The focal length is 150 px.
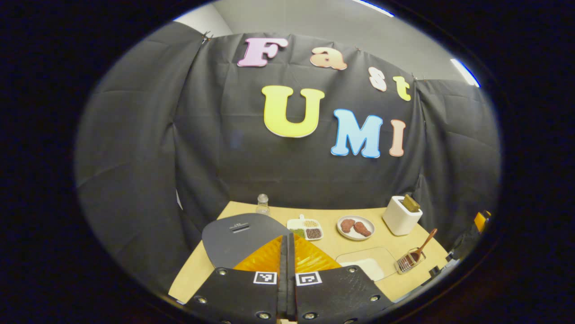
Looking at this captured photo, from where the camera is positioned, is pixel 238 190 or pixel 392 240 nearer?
pixel 392 240

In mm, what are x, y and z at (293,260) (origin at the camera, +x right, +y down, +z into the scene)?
(4, 84, 90)

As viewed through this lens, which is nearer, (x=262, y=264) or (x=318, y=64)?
(x=262, y=264)

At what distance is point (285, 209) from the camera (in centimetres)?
81.6

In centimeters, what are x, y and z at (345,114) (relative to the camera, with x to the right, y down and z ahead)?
(31.4, -32.3, 70.4)

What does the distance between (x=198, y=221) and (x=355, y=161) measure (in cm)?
116.3

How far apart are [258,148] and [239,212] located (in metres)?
0.417

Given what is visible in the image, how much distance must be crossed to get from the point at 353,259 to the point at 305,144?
683mm

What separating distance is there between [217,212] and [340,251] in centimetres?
78.9

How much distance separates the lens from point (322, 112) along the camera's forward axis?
2.330 feet

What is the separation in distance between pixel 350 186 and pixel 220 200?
0.838 m

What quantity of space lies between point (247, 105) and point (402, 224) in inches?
43.08

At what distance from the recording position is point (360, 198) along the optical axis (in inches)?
35.19

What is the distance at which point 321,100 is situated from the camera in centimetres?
69.8

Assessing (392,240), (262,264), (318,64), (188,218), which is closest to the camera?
(262,264)

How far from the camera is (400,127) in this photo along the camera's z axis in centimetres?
75.1

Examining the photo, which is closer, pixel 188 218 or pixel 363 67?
pixel 363 67

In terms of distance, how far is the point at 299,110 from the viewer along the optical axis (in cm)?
71.5

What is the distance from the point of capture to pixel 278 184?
81.2cm

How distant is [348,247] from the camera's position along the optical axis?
51.3cm

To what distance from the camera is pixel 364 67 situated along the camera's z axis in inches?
24.58

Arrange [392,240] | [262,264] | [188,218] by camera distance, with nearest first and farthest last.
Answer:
1. [262,264]
2. [392,240]
3. [188,218]

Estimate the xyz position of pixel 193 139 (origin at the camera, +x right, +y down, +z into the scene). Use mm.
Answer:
(-536, -168, 672)
